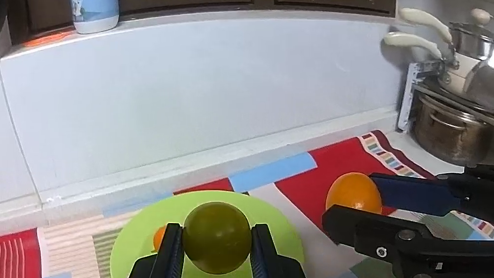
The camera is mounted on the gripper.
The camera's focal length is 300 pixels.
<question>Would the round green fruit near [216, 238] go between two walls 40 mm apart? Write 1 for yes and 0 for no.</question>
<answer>1</answer>
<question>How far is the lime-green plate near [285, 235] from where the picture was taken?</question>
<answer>About 346 mm</answer>
